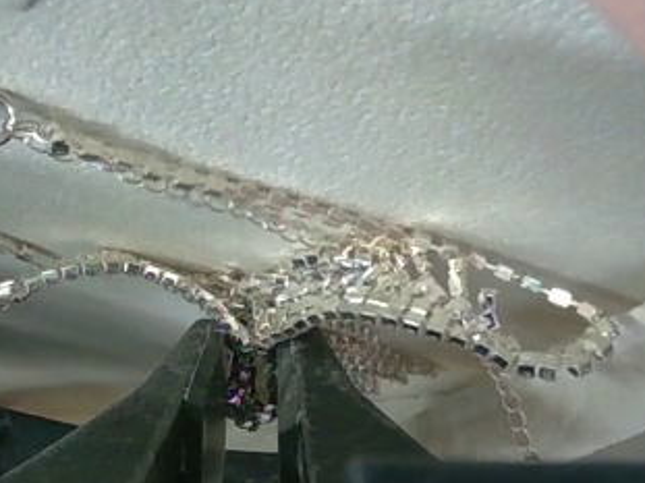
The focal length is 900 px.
Need depth of pixel (x=619, y=272) from the camera. Tell me briefly.
Answer: Pixel (x=619, y=272) sits about 12.6 cm away.
Need depth of pixel (x=260, y=237) from the camera. Tell me briefly.
Answer: Pixel (x=260, y=237) sits about 12.5 cm away.
Need depth of pixel (x=204, y=63) from the camera. Tell me briefly.
Answer: Pixel (x=204, y=63) sits about 8.8 cm away.
Need depth of pixel (x=32, y=148) from the camera. Tell me briefly.
Answer: Pixel (x=32, y=148) sits about 10.3 cm away.
